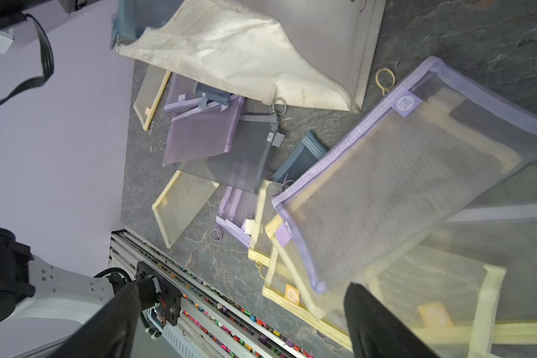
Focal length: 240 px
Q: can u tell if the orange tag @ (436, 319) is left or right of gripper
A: Right
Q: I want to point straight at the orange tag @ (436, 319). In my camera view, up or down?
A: Down
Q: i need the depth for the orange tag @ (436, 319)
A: 23 centimetres
